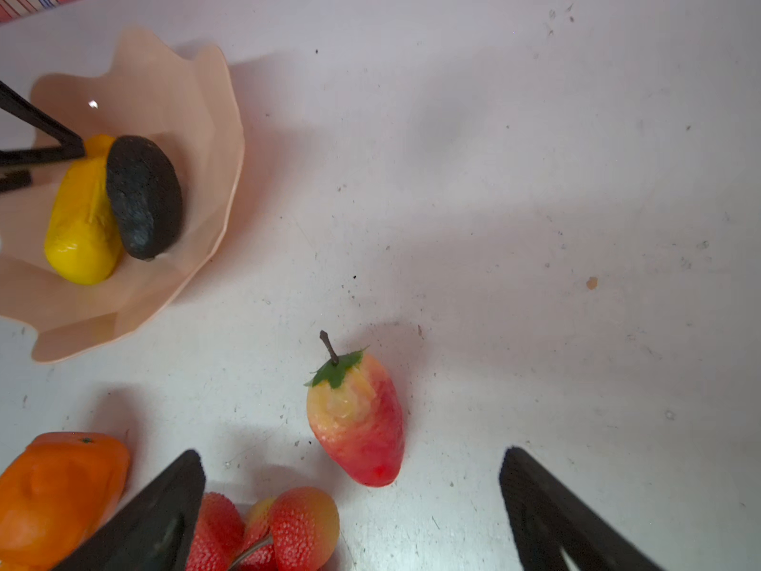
> Which side of the strawberry at <356, 425>, right or left from the camera's view, can a gripper come in from sideways with no risk of bumping the black avocado?
Right
> Someone facing the camera is told to glance toward the yellow fruit at <79, 222>. With 12 o'clock straight ahead, should they glance nearer 3 o'clock or 9 o'clock?
3 o'clock
> Pulling the black avocado to centre it in the picture: is the leading edge its right or left side?
Right
> Pulling a blind down over this picture from the top, which disappears first: the yellow fruit at <79, 222> or the strawberry at <356, 425>?
The yellow fruit
> Consider two claims. First: the strawberry at <356, 425> is farther from the lens than the yellow fruit at <79, 222>. Second: the yellow fruit at <79, 222> is farther from the lens than the strawberry at <356, 425>. Which one is correct, the second claim or the first claim?
The second claim
> If the yellow fruit at <79, 222> were pushed toward the left edge of the photo, would it get horizontally farther from the strawberry at <356, 425>?
Yes
